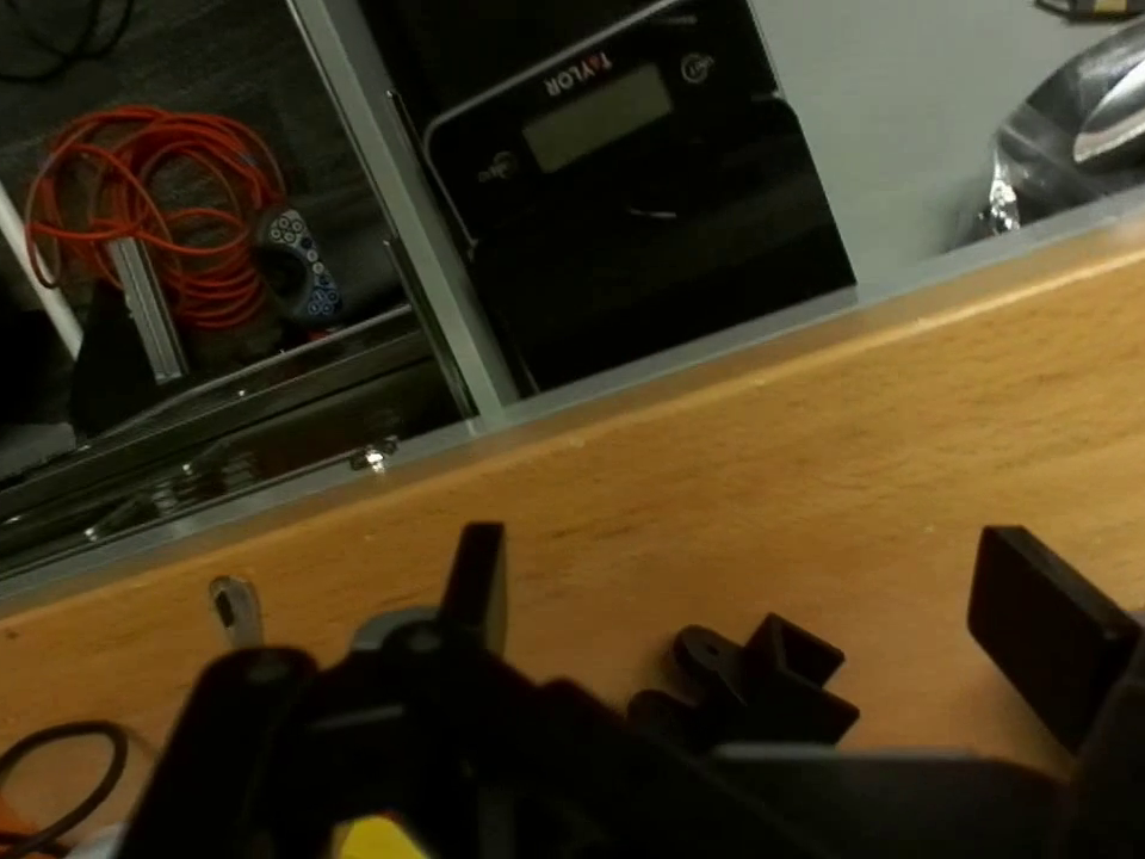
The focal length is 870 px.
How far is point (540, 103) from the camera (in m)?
0.372
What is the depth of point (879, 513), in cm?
29.3
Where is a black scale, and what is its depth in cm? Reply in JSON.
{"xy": [618, 159], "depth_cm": 37.6}
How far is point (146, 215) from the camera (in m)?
1.241
